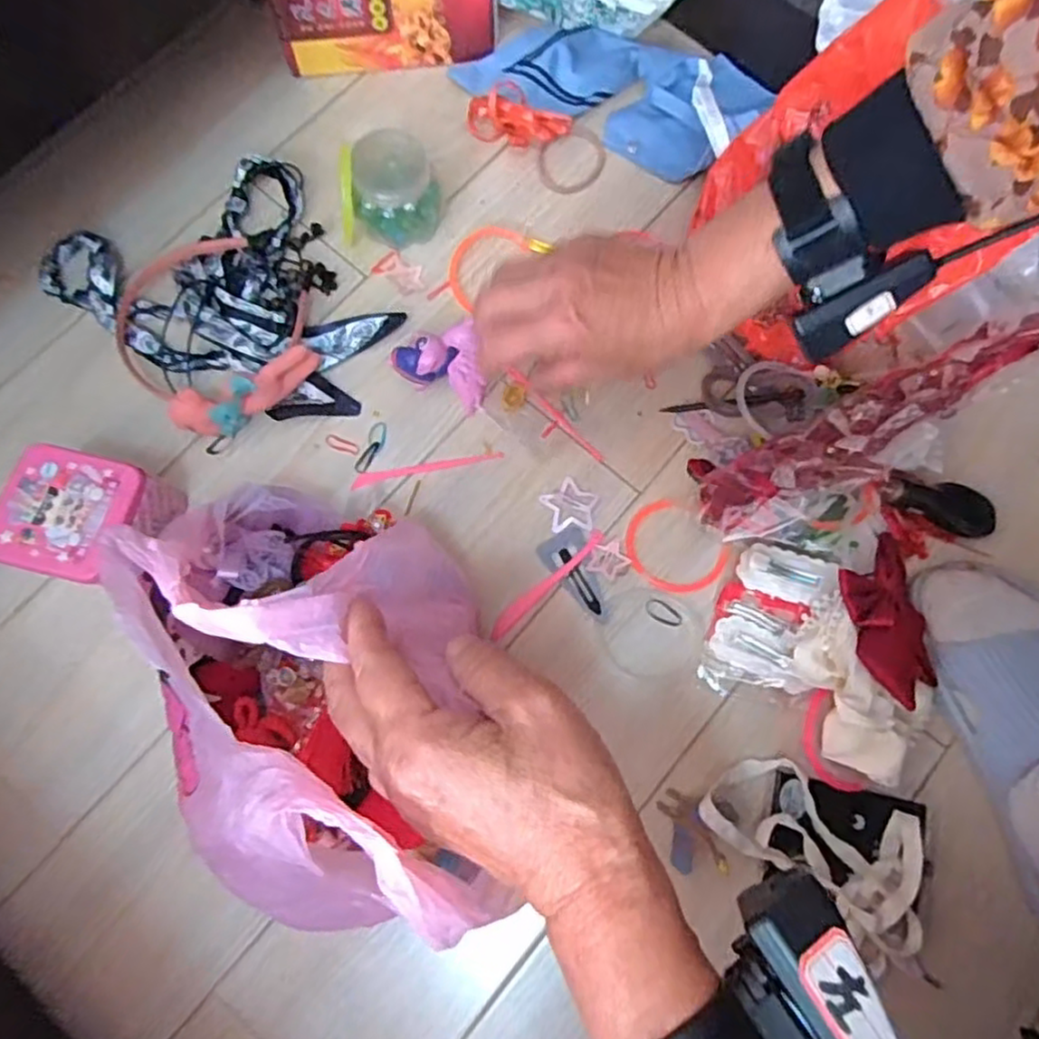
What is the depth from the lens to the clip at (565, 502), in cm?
49.0
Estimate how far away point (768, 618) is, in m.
0.45
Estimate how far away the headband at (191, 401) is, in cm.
48.9
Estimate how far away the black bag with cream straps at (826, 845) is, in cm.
42.9
